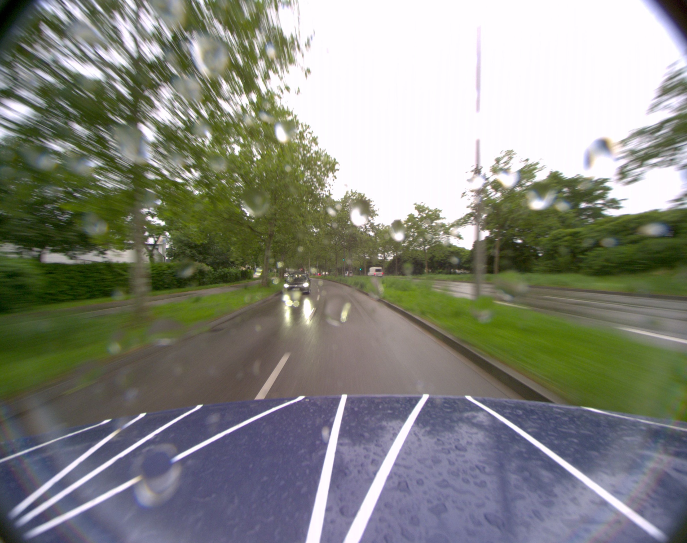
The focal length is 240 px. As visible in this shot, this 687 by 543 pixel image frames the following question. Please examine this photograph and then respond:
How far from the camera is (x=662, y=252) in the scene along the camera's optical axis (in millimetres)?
16926

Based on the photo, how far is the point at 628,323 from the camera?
6.61 metres

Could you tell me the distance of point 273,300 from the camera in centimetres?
1554

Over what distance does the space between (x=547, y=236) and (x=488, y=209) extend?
1292 centimetres

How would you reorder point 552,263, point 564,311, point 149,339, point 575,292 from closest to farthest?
point 149,339, point 564,311, point 575,292, point 552,263

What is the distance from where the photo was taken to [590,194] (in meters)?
27.7

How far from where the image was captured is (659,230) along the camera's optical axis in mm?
20152

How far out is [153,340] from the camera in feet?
18.9

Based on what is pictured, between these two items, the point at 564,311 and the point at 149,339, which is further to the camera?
the point at 564,311

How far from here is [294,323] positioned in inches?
321

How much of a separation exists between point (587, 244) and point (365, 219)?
23073 millimetres

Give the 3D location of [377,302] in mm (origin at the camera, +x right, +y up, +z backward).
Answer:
(1613, -1390, -11941)

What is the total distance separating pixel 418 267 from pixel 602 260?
124 ft

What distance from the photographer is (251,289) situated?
2159cm

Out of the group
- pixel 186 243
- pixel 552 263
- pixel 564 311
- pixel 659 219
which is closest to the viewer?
pixel 564 311

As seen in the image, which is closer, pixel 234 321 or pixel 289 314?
pixel 234 321

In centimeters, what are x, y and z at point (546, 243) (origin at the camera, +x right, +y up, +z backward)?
(2253, 344, -2689)

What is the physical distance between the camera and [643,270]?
58.1 feet

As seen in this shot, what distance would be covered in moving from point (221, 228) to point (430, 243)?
94.9 feet

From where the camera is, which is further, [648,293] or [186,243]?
[186,243]

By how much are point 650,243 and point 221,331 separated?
2831cm

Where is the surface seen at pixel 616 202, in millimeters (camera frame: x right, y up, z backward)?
(30560, 7996, -27160)

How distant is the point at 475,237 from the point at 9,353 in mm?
10090
